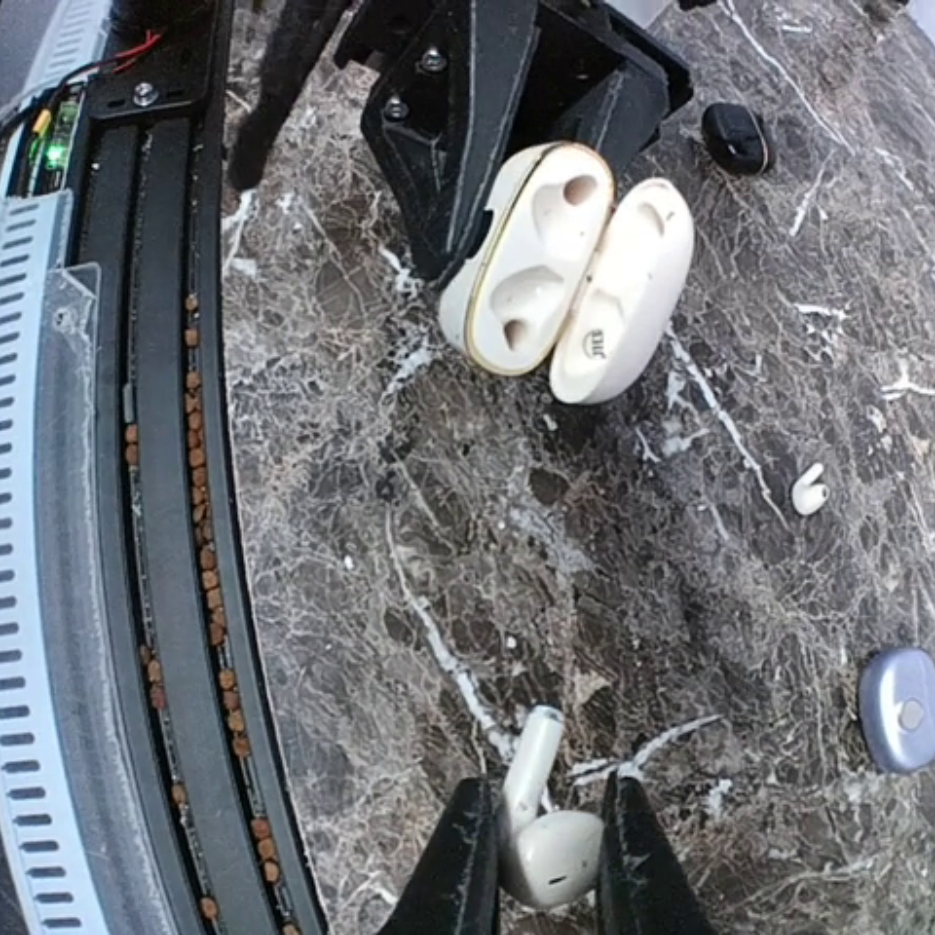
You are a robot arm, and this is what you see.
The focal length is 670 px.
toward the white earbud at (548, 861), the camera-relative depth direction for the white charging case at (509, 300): closer
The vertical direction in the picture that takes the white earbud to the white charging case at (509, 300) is up.
